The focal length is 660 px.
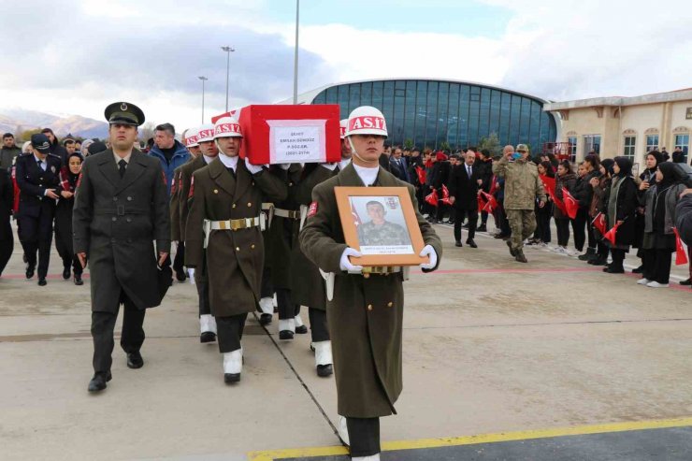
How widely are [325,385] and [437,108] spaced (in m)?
66.5

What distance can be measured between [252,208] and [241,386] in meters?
1.35

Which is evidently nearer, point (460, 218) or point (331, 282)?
point (331, 282)

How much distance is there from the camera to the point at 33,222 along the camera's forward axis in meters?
8.63

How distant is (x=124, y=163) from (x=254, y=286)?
134cm

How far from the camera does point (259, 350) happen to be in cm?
572

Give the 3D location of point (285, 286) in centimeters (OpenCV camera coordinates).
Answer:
(-53, 50, 581)

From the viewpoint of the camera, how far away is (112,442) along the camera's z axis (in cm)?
374

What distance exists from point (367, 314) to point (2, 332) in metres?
4.26

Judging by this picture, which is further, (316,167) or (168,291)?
(168,291)

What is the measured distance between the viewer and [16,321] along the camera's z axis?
6.54 m

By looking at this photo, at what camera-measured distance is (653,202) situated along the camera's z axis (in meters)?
8.97

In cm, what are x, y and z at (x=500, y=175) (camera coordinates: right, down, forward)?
(265, -94, 1125)

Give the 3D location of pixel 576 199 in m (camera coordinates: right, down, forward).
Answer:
(4.15, -0.56, 11.86)

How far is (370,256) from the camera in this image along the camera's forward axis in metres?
3.14

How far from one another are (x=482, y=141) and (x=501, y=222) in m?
52.6

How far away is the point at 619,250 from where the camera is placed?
10031 millimetres

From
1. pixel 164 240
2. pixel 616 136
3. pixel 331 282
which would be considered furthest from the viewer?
pixel 616 136

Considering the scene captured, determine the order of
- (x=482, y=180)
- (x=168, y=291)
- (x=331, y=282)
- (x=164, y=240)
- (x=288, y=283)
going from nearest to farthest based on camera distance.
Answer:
(x=331, y=282), (x=164, y=240), (x=288, y=283), (x=168, y=291), (x=482, y=180)

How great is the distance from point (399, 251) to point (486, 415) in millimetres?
1668

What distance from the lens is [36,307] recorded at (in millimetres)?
7211

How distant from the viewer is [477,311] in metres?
7.36

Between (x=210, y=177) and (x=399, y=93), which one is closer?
(x=210, y=177)
